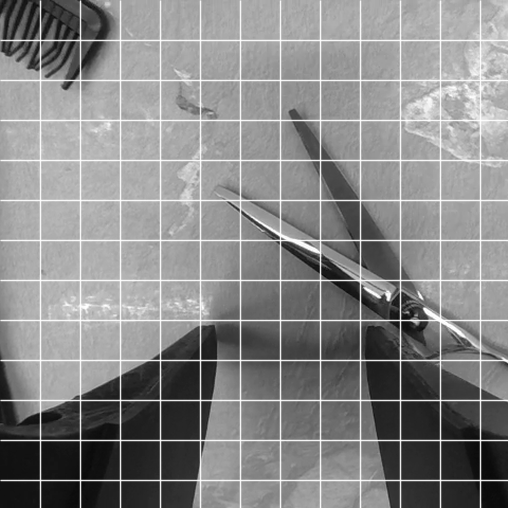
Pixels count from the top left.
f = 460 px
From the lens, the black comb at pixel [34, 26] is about 5 inches away.
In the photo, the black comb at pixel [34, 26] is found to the left of the gripper.
